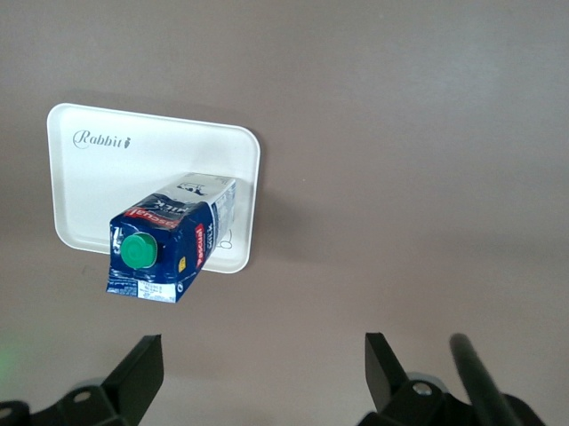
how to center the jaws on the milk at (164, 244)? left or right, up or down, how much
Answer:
Left 10 centimetres and up 2 centimetres.
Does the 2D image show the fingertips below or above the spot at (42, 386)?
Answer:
Above.
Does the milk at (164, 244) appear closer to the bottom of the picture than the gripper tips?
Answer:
No.
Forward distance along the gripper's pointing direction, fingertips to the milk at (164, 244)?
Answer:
15 centimetres.
